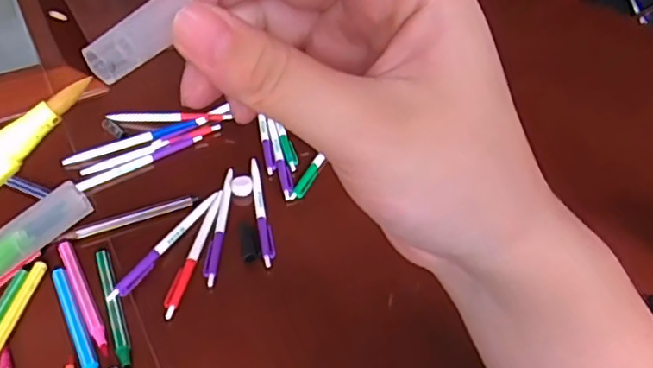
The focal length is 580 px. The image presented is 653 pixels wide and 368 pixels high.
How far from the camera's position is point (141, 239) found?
1.592 feet

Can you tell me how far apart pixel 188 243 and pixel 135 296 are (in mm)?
60

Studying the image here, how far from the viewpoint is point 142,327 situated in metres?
0.42

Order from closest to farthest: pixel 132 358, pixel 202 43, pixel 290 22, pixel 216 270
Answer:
pixel 202 43 → pixel 290 22 → pixel 132 358 → pixel 216 270

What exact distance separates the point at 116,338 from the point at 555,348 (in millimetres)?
313

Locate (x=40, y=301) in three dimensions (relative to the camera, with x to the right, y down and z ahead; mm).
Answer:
(-214, 88, 440)

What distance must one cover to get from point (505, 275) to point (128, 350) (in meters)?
0.31

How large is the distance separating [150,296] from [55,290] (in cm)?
7.2

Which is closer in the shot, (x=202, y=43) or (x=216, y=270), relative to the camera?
(x=202, y=43)

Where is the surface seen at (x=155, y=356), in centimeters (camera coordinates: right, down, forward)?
(-11.7, 11.8, 40.4)

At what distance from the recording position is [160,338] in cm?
41.7

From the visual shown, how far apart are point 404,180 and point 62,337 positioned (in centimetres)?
35.2

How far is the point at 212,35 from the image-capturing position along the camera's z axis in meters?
0.14

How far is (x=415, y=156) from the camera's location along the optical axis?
0.490 ft

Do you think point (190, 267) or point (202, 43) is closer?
point (202, 43)

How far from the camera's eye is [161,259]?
469 mm

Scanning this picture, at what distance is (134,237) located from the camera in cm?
49.0

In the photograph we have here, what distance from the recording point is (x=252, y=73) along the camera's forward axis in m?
0.14

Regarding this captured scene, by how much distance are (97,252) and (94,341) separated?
0.08 m

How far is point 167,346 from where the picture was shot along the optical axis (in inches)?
16.25

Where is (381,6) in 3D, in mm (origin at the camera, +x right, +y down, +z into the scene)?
(15, -48, 158)

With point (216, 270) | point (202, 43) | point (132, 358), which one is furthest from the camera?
point (216, 270)

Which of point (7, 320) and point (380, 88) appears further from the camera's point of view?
point (7, 320)
